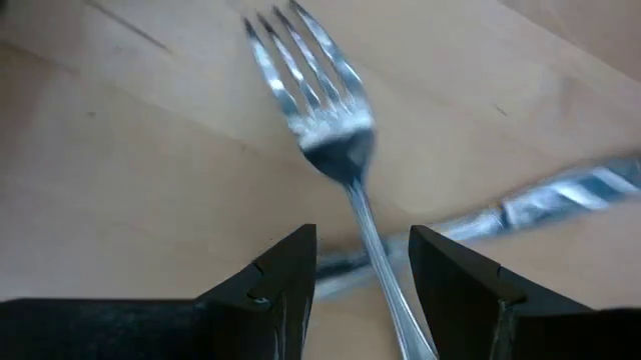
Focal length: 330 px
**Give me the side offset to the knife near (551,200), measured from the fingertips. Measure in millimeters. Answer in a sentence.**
The sideways correction needed to align the end effector with the knife near (551,200) is 89 millimeters to the right.

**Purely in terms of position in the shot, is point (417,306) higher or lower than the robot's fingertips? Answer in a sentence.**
Point (417,306) is lower in the shot.

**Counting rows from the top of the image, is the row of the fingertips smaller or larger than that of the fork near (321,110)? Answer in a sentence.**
The row number is larger for the fingertips.

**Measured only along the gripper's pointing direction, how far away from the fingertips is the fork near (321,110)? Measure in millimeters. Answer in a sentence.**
The forward distance from the fingertips along the gripper's axis to the fork near (321,110) is 30 millimeters.

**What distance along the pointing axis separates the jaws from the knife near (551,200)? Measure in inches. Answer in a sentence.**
To be level with the knife near (551,200), the gripper must still advance 1.3 inches.

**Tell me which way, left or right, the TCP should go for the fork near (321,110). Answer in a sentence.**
To line up with the fork near (321,110), the gripper must shift left.

